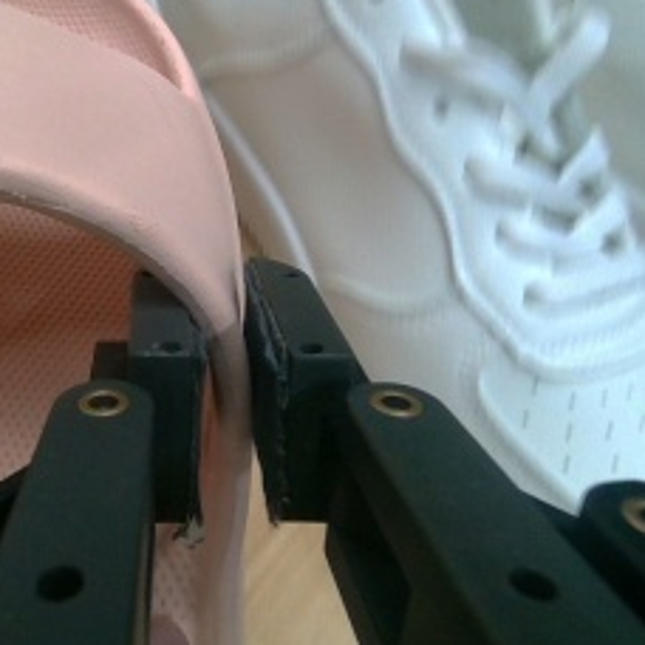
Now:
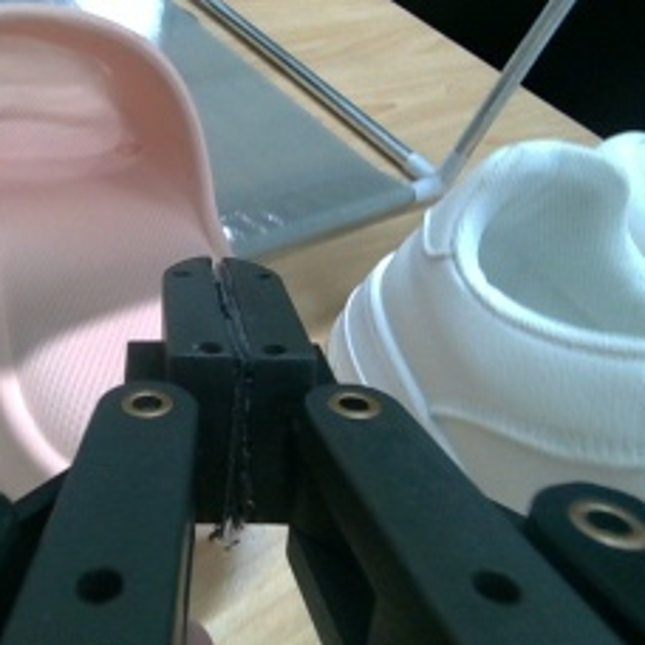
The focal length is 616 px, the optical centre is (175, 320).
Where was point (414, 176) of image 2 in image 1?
out of view
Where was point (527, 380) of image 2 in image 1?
[247, 12]
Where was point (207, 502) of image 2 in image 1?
on the gripper
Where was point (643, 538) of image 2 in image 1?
on the gripper
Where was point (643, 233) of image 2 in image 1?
out of view
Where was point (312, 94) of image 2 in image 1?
out of view
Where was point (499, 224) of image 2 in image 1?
out of view
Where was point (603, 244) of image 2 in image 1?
out of view
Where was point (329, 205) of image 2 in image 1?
out of view
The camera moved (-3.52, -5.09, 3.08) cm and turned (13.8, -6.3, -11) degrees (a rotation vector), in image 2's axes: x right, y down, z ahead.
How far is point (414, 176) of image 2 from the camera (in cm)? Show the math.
Same point in image 1: out of view, so can't triangulate
Depth by eye: about 34.2 cm
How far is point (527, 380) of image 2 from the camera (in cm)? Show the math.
Same point in image 1: (247, 12)
Lens distortion: small
With the camera's turn undone = (247, 12) rotated by (-13.8, 6.3, 11) degrees = (349, 199)
Shift in y = 199 - 380 = -181 px
Pixels from centre = 199 - 320 = -121 px
Depth = (focal length * move down - pixels from centre * move ahead) / shift = (616 * (-5.09) - (-121) * 3.08) / (-181) = (-3135.44 - (-372.68)) / (-181) = -2762.76 / (-181) = 15.3 cm
